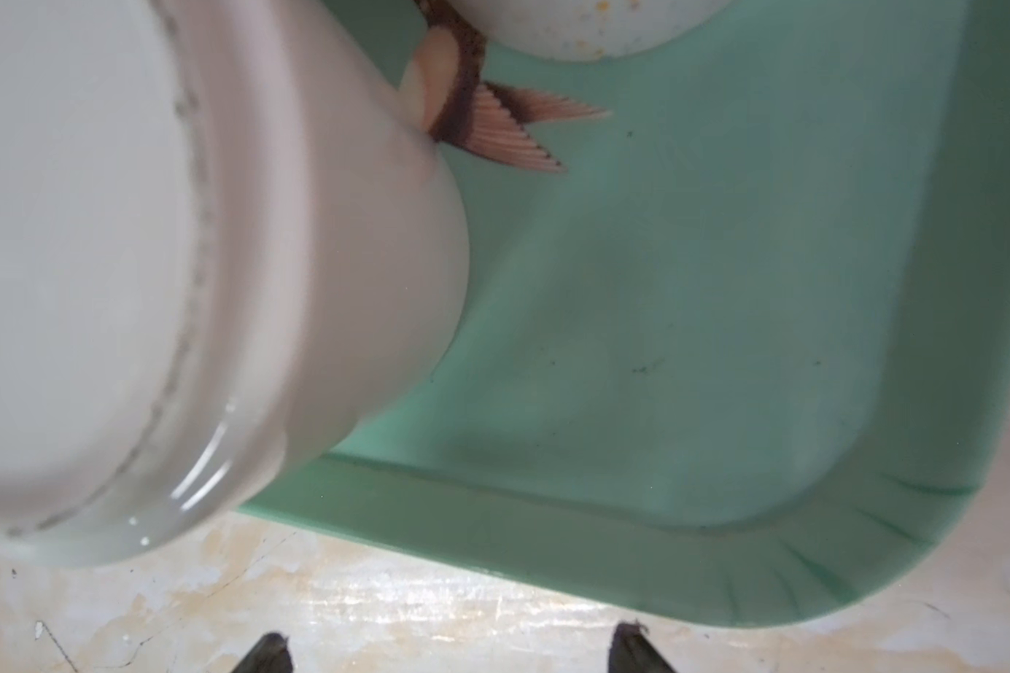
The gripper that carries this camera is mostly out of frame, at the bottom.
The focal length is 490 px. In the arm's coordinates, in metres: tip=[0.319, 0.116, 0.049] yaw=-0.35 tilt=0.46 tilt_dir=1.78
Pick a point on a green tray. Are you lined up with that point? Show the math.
Green tray: at (751, 414)
Spot straight below the gripper: (489, 565)
Error right in the image ≈ 0.061 m
Error up in the image ≈ 0.043 m
Image right, in the arm's axes = (cos(yaw), sin(yaw)) = (cos(-0.35), sin(-0.35)) = (0.939, -0.343)
Image up, in the arm's axes = (-sin(yaw), cos(yaw)) = (0.343, 0.939)
Move = error right * image right + error up * image up = 0.061 * (0.939, -0.343) + 0.043 * (0.343, 0.939) = (0.072, 0.019) m
Target = tip + move = (0.319, 0.116) + (0.072, 0.019) = (0.391, 0.135) m
Length of the move = sqrt(0.072^2 + 0.019^2) = 0.074 m
Lined up (within 0.02 m)? 0.074 >= 0.02, so no
